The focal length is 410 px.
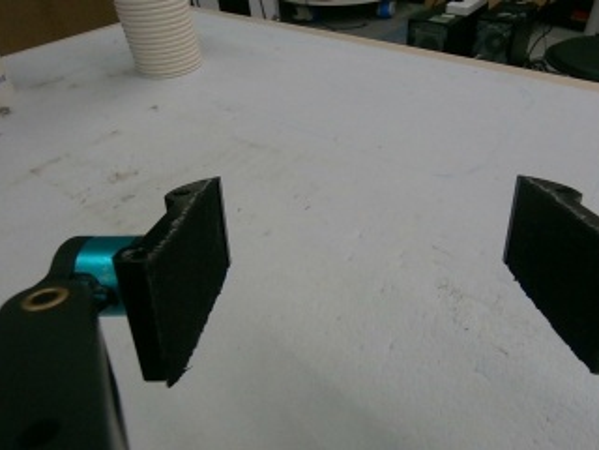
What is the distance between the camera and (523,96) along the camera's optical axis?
1.137ft

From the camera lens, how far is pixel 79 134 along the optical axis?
0.37 m

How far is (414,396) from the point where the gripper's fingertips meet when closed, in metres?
0.09

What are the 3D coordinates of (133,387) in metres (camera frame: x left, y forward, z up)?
(0.072, 0.183, -0.071)

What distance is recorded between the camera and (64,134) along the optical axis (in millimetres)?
374

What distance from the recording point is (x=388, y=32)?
2.44 metres

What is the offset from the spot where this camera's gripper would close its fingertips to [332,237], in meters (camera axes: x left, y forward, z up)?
(-0.001, 0.128, 0.001)

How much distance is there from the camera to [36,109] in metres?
0.42

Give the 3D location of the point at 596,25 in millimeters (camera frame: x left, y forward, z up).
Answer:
(-1106, 1413, 744)

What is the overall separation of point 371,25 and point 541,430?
9.190 feet

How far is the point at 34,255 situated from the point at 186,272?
21.1 cm

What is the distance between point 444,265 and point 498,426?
8.4 centimetres

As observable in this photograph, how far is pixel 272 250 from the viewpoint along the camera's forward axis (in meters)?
0.24

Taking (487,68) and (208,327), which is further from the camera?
(487,68)

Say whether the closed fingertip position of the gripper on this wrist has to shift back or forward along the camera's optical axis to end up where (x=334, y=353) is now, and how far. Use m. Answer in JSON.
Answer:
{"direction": "forward", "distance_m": 0.072}

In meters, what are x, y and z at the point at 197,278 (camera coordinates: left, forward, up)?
(0.023, 0.097, -0.012)

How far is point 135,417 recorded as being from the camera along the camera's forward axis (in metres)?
0.17

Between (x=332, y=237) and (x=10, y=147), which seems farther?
(x=10, y=147)

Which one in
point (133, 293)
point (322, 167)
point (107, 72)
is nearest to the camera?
point (133, 293)

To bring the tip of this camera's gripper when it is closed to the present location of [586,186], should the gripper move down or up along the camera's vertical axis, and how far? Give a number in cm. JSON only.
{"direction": "up", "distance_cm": 3.3}

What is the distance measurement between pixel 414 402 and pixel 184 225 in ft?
0.41

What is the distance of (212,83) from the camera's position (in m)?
0.43

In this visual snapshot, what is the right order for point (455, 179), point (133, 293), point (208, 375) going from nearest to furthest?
point (133, 293) → point (208, 375) → point (455, 179)

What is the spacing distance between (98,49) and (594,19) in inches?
66.38

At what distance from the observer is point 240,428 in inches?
6.44

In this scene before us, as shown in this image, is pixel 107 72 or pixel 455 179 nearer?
pixel 455 179

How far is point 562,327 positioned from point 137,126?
36.5 centimetres
